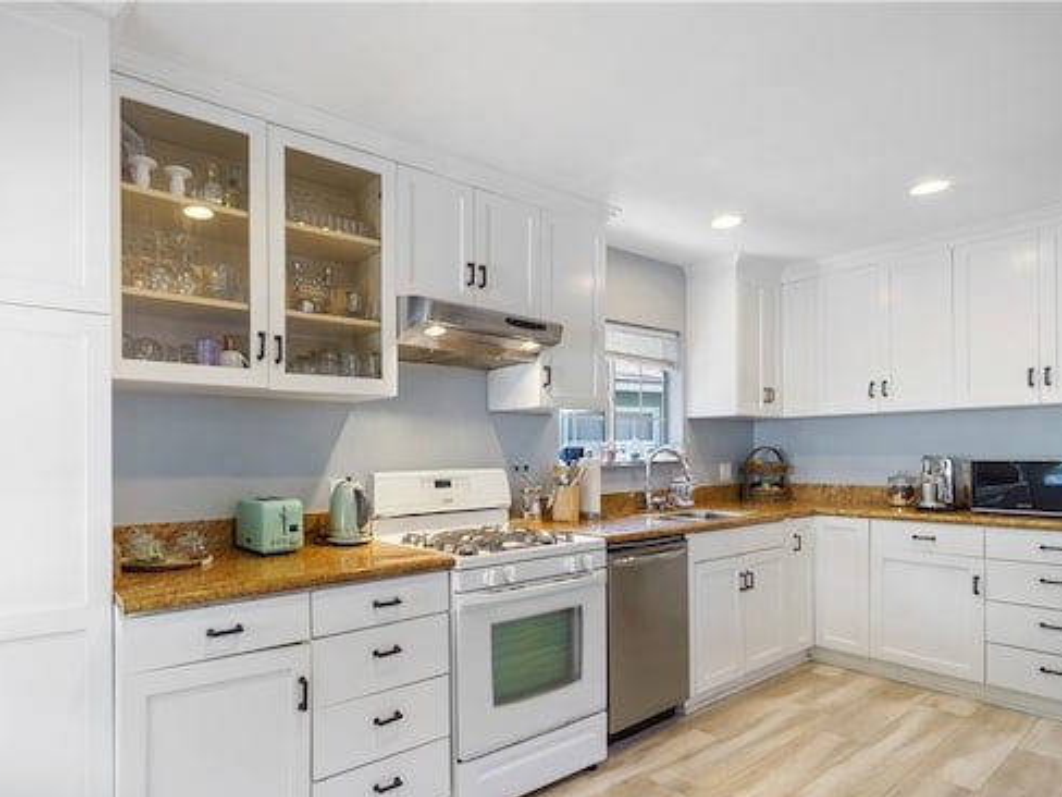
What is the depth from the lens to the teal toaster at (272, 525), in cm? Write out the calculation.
Opposite edges: (233, 525), (304, 525)
True span parallel to the image plane ≈ 24.9 cm
Span in pixels = 304 − 233 = 71 px
Focal length ≈ 640 px
Distance = focal length × true span / span in pixels = 640 × 24.9 / 71 = 224.5 cm
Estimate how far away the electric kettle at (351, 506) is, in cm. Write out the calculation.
Opposite edges: (350, 476), (348, 545)
True span parallel to the image plane ≈ 26.2 cm
Span in pixels = √((350 − 348)² + (545 − 476)²) = 69 px
Distance = focal length × true span / span in pixels = 640 × 26.2 / 69 = 243.0 cm
